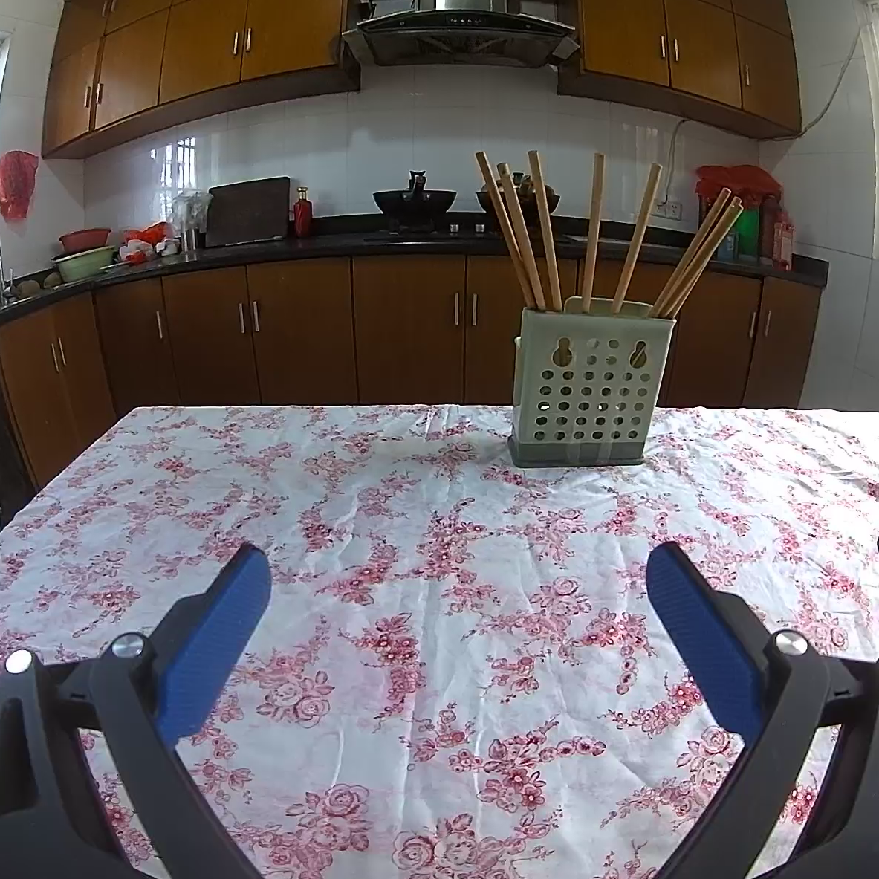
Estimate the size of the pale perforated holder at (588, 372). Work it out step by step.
Actual size ~ 15.7 cm
Edges: (586, 465), (598, 298)
Size in the image = sqrt((598 - 586)**2 + (465 - 298)**2) = 167 px
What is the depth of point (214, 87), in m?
1.239
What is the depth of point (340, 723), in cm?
18.0
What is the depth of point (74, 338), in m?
1.285
